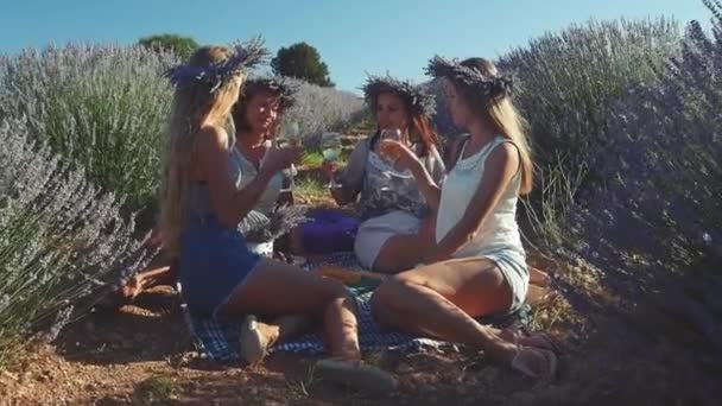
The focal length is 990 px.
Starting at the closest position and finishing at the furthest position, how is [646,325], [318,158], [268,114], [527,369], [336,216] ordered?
[646,325]
[527,369]
[268,114]
[336,216]
[318,158]

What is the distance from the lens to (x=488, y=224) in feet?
12.7

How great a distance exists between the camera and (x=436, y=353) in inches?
146

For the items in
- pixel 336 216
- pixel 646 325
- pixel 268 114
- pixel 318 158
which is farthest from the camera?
pixel 318 158

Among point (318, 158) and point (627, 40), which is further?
point (318, 158)

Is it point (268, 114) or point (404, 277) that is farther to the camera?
point (268, 114)

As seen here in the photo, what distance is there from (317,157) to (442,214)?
602 cm

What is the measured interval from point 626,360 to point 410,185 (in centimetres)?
230

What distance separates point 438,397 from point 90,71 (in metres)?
3.31

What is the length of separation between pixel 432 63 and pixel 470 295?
3.21ft

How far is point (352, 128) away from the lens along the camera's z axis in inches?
585

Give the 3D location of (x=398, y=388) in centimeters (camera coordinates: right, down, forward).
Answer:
(13, 63, 335)

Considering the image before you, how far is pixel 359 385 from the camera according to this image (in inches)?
130

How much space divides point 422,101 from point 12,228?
2433 mm

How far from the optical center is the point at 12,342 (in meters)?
3.22

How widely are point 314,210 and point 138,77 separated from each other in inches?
51.1

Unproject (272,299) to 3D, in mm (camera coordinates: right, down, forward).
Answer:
(-341, 373, 3830)

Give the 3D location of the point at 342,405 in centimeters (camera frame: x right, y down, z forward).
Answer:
(-6, 66, 322)

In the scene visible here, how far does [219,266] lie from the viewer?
381 cm

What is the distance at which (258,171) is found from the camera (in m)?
4.07

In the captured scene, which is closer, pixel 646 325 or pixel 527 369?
pixel 646 325

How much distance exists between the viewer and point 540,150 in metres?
6.22

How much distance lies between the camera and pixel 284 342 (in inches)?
149
